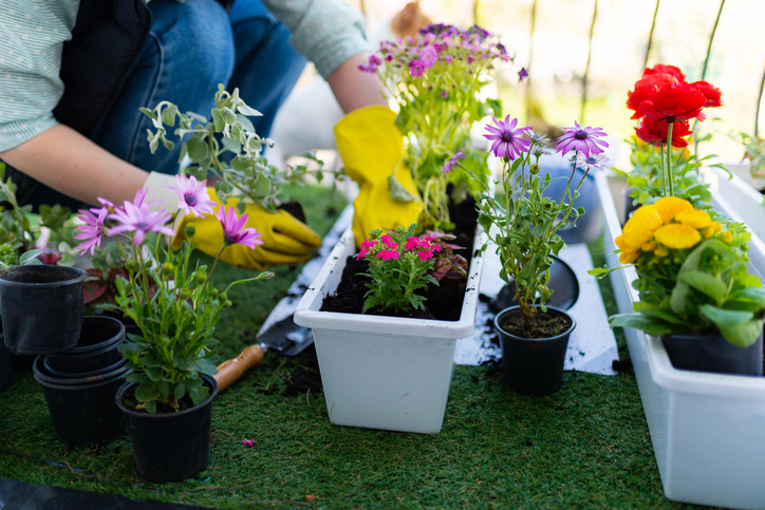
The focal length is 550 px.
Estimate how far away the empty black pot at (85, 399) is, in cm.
94.9
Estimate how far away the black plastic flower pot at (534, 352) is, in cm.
106.6
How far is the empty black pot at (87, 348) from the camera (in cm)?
93.3
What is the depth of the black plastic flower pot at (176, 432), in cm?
86.4
